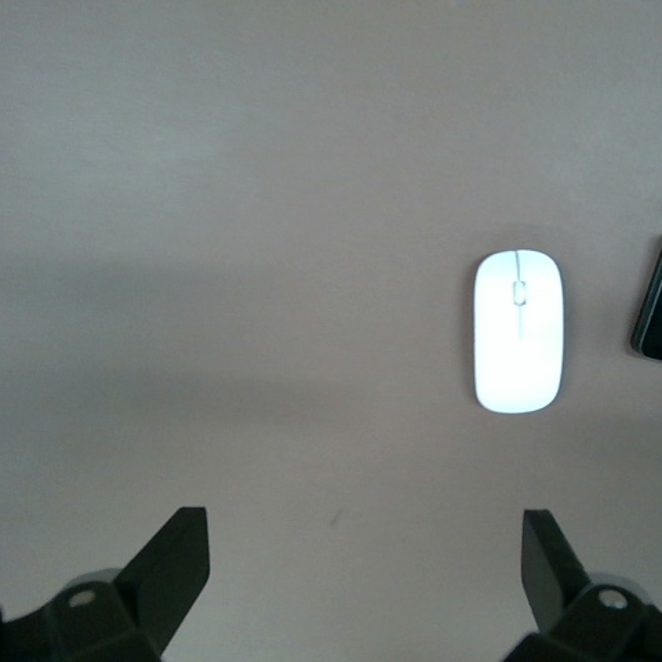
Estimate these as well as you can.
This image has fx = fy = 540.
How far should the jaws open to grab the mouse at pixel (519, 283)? around 57 millimeters
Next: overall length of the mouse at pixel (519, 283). around 110 millimeters
